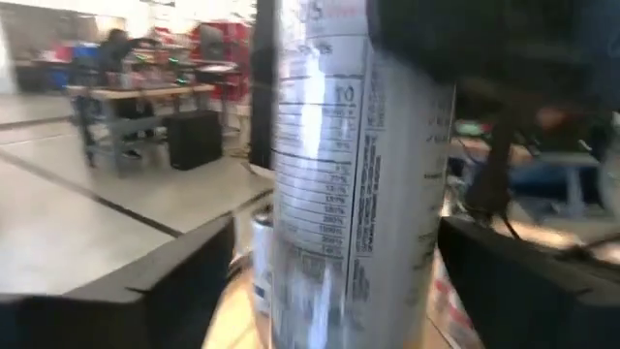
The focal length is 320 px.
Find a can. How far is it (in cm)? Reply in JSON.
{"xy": [364, 108], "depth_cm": 7.6}
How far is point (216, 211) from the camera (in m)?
2.599
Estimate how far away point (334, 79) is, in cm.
7.6
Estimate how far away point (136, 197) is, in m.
2.754
